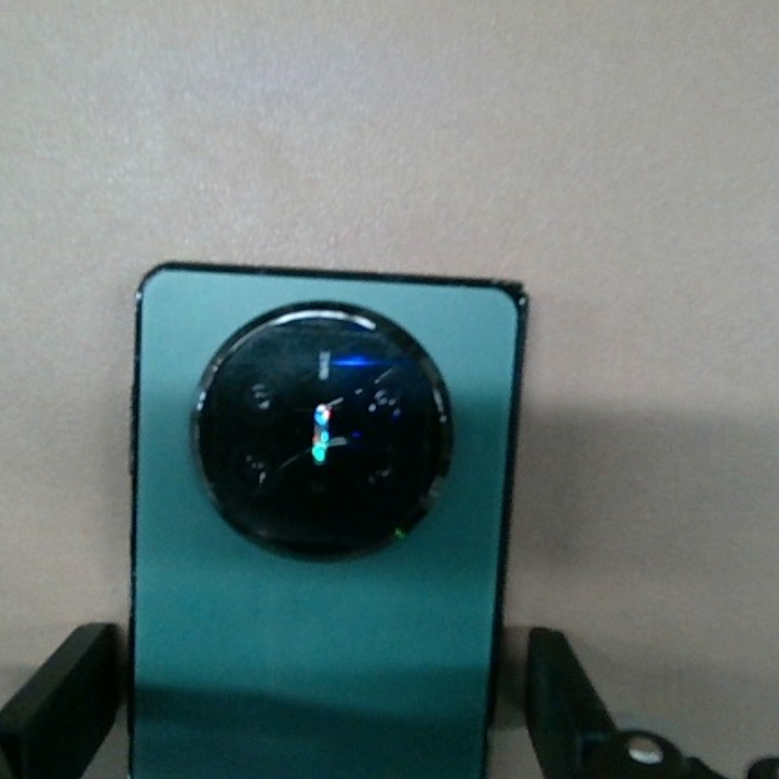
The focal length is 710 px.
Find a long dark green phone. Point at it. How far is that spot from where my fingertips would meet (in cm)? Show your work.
Where the fingertips would meet: pixel (326, 647), depth ~ 16.4 cm
Long dark green phone: pixel (324, 554), depth ~ 12.9 cm
Ahead = object depth - fingertip depth = 12.9 - 16.4 = -3.5 cm
Right of the fingertips ~ 0.2 cm
Down from the fingertips ~ -3.0 cm
Total distance = sqrt(ahead**2 + right**2 + down**2) = sqrt((-3.5)**2 + 0.2**2 + (-3.0)**2) = 4.6 cm
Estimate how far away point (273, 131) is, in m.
0.135
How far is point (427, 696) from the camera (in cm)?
13.6
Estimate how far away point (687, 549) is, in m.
0.143
